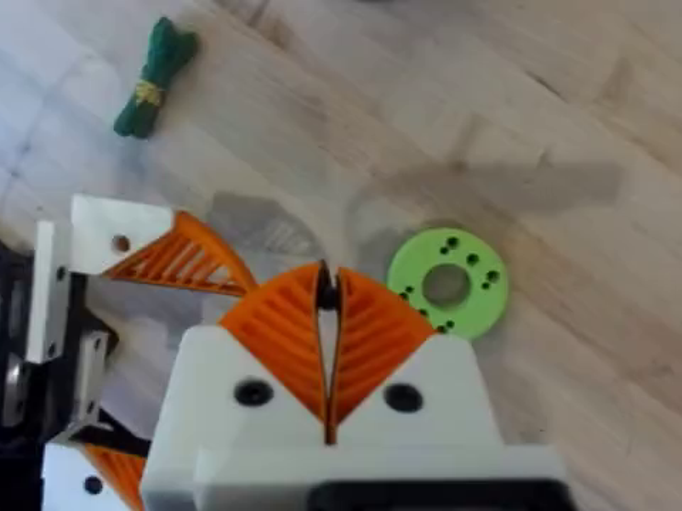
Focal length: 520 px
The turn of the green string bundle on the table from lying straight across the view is 64°.
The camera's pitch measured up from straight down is 10°.
